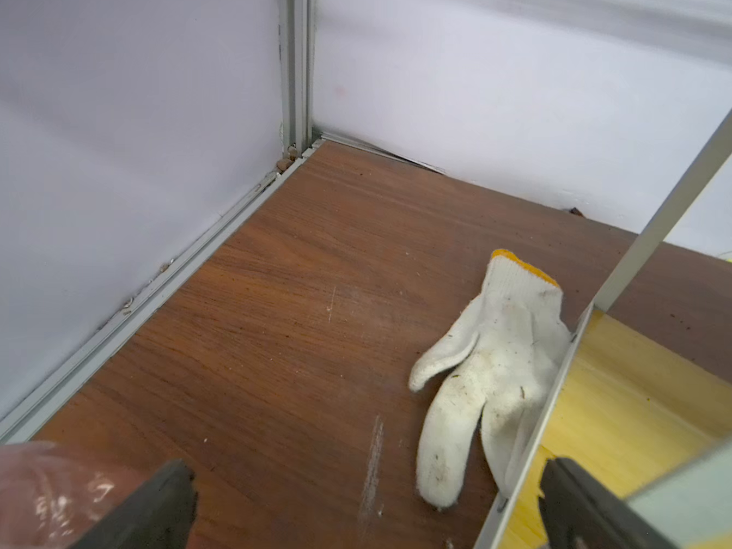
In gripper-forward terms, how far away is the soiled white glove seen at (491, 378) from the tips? Still 12.4 cm.
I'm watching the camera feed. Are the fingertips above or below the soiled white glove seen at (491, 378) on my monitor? The fingertips appear below the soiled white glove seen at (491, 378) in the image.
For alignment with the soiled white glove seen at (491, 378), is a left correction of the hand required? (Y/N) N.
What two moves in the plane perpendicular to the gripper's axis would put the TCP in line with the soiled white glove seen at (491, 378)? Move the gripper 8.5 cm right and 8.1 cm down.
